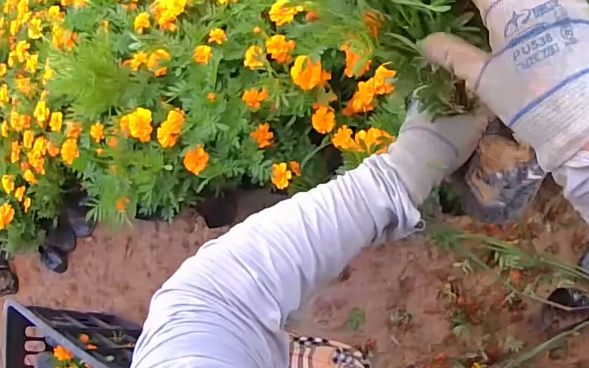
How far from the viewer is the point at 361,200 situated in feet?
1.176

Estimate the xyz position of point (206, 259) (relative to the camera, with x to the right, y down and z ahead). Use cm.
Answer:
(-7.0, 5.8, 35.1)

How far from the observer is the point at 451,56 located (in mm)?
274

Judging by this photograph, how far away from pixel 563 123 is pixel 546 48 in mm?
44

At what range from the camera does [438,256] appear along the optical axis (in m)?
0.697

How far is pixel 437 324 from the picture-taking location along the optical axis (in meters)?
0.666

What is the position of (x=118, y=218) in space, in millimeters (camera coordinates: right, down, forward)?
(-407, 91, 998)

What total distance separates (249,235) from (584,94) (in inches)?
10.12

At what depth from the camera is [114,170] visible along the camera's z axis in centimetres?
64.6

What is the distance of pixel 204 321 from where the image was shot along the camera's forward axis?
308 mm

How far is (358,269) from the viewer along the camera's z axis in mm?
751

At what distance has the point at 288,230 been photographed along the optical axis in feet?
1.164

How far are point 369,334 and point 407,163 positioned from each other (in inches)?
17.07

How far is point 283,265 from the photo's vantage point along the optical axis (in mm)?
342

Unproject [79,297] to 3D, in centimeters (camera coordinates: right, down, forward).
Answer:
(-54.6, 29.2, 102.8)
